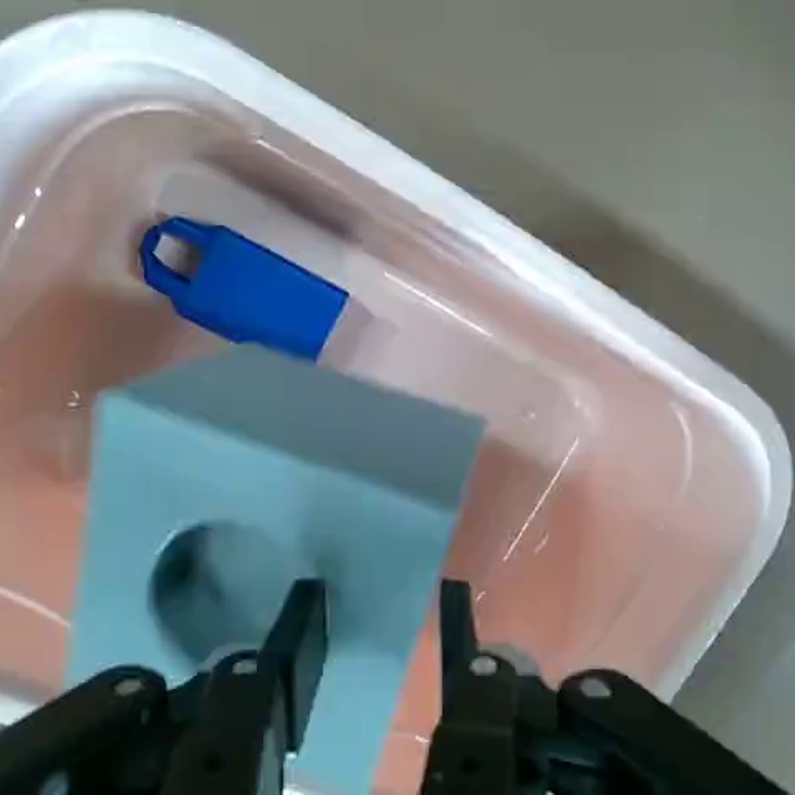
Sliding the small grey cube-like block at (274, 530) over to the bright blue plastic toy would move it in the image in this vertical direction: up.
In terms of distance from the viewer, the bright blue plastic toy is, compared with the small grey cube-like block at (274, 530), farther.
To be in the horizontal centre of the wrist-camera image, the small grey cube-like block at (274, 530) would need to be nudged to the right.
